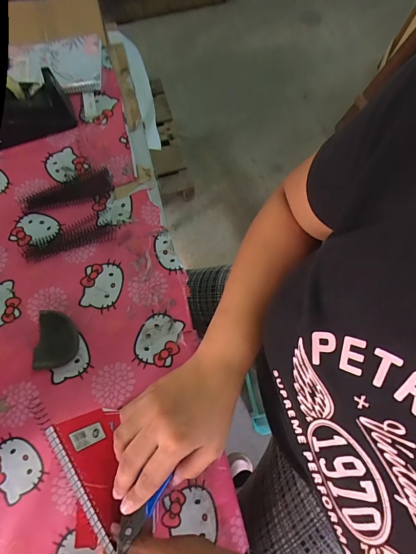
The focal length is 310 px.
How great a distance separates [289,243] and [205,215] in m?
1.051

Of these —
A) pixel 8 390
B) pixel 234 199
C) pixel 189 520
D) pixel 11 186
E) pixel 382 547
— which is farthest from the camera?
pixel 234 199

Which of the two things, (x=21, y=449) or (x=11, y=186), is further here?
(x=11, y=186)

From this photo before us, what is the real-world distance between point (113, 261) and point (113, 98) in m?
0.370

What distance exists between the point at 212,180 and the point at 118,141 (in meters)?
0.780

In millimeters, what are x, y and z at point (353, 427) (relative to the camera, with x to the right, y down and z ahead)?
(98, 101, 211)

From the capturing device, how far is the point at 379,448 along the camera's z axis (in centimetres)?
20.0

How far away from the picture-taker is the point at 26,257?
55.5 cm

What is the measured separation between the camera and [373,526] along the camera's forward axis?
20.1 centimetres

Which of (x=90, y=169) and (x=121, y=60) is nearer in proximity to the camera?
(x=90, y=169)

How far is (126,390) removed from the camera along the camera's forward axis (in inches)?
18.92

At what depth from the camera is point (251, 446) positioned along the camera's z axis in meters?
1.114

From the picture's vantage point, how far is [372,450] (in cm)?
20.3

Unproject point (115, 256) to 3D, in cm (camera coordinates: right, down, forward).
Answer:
(-16.3, -3.6, 55.5)

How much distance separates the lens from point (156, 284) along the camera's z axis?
21.15 inches

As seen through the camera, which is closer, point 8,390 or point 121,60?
point 8,390

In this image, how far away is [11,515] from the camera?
43.3 centimetres

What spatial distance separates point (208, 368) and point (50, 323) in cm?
31.2

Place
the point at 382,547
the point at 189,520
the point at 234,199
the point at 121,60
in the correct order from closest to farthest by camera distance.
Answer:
the point at 382,547 < the point at 189,520 < the point at 121,60 < the point at 234,199

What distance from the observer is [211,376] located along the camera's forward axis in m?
0.298

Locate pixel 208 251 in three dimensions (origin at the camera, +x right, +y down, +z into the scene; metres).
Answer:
(0.001, -0.104, 1.282)

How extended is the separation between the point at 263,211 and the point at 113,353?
1.055 feet

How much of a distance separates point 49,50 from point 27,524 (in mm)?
893
